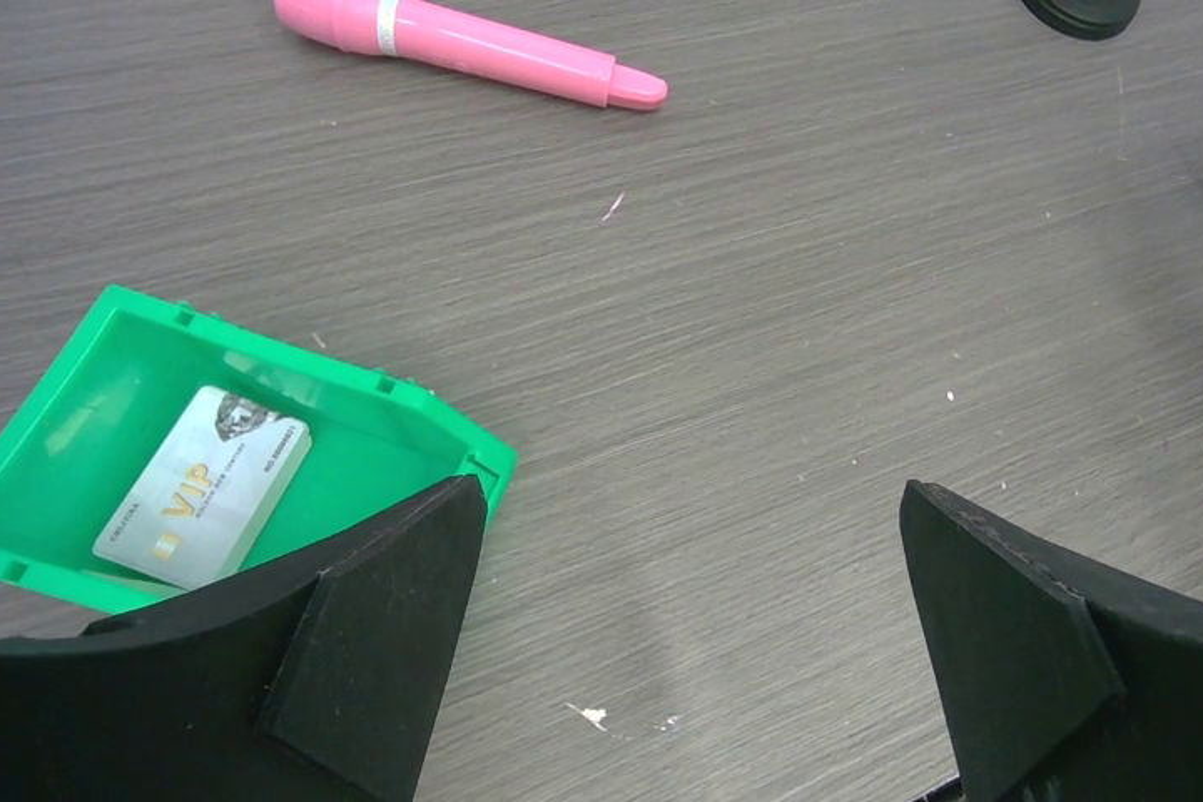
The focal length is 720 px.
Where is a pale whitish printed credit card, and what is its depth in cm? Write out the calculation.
Location: (184, 525)
Edges: (151, 459), (260, 524)
Span in pixels = √((260 − 151)² + (524 − 459)²) = 127 px
Real span ≈ 5.9 cm
Distance from the camera = focal length × real span / span in pixels = 720 × 5.9 / 127 = 33.4 cm
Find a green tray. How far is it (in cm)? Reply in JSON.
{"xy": [149, 350], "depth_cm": 32.2}
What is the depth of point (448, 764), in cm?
33.3
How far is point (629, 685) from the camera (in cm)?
35.9
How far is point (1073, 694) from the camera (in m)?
0.082
